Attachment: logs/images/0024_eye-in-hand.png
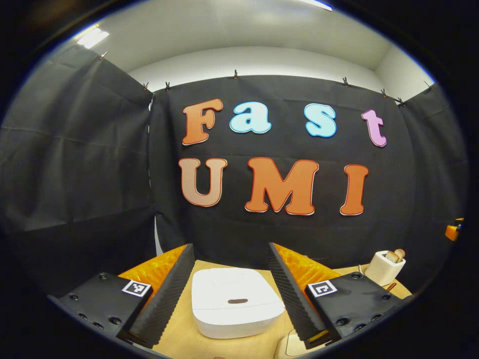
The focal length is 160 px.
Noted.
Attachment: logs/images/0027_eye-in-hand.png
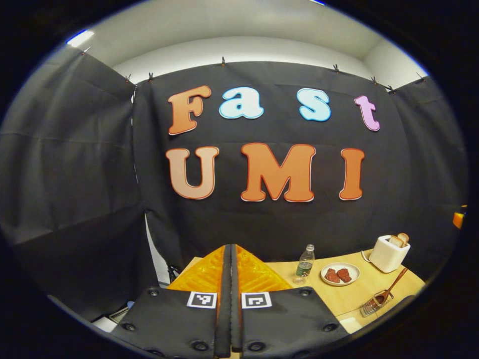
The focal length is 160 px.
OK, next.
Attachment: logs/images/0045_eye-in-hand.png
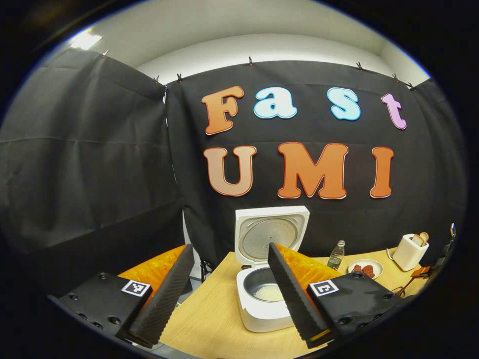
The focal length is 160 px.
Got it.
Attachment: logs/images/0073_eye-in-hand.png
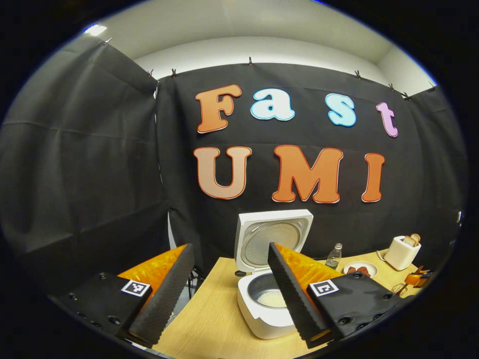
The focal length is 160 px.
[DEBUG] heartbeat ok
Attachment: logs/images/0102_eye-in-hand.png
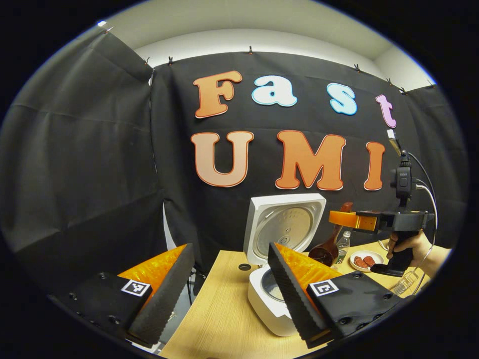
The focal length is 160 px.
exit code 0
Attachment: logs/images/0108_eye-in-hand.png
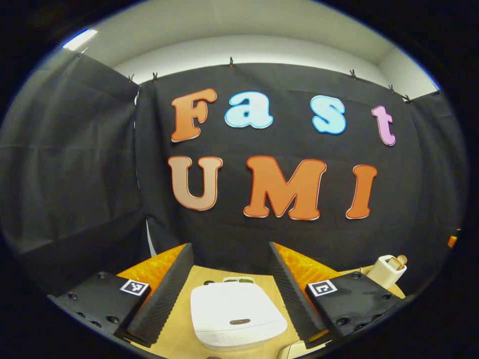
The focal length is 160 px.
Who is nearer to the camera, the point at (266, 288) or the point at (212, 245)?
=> the point at (266, 288)
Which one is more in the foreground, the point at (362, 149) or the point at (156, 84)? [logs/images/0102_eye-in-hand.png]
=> the point at (362, 149)
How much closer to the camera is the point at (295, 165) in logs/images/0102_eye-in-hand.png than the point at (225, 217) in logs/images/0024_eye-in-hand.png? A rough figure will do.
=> 0.13 metres
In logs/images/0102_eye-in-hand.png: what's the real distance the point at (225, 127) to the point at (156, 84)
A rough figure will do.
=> 0.62 metres
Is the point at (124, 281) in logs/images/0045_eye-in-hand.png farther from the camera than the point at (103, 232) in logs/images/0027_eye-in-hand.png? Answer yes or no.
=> no
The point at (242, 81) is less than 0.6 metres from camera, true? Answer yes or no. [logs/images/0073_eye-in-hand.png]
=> no
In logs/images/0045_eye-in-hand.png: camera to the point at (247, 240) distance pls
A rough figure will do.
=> 0.46 metres
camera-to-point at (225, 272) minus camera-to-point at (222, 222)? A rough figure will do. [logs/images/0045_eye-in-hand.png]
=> -0.30 metres
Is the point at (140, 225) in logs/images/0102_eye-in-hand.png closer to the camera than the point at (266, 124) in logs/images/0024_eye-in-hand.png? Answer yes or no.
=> yes
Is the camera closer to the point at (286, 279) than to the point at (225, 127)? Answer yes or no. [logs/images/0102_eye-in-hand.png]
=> yes
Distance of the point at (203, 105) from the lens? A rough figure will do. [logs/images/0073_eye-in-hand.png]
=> 0.84 metres
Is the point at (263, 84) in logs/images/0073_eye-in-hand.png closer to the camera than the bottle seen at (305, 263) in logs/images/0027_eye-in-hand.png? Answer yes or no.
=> no
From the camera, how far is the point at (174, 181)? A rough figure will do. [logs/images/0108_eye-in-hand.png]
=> 0.82 metres
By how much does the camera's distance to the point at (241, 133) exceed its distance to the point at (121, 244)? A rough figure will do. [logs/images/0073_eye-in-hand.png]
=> 0.31 metres
